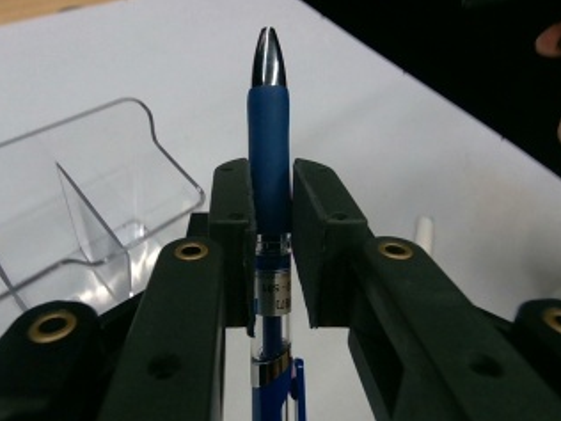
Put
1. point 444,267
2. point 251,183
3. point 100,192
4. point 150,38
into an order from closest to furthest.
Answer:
point 251,183 → point 100,192 → point 444,267 → point 150,38

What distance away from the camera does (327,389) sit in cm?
22.5

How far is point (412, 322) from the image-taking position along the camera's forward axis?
0.05 meters

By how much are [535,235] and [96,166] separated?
0.35 metres

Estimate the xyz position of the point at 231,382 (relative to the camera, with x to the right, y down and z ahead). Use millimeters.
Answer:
(-28, 96, 212)

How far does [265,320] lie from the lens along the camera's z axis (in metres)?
0.10

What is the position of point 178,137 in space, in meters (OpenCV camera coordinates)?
(-0.083, -0.059, 0.307)

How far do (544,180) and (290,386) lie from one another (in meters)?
0.39

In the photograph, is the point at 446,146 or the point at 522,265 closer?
the point at 522,265

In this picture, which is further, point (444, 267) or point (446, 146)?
point (446, 146)

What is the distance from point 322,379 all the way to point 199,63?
0.979 ft

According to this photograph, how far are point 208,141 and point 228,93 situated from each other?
6.6 cm

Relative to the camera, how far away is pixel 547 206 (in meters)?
0.37

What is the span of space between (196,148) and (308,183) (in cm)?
23.6

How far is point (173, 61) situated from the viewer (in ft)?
1.18

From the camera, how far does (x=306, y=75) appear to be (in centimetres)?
39.8

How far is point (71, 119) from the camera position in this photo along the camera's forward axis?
0.524ft

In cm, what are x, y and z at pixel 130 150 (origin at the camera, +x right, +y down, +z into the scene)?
(-8.0, -3.2, 19.8)

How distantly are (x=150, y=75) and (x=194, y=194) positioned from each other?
0.21 m

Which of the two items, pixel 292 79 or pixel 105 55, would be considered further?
pixel 292 79

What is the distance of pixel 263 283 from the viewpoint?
9.6 centimetres

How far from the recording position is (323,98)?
38.3 cm

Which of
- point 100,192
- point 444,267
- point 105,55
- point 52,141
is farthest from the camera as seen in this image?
point 105,55
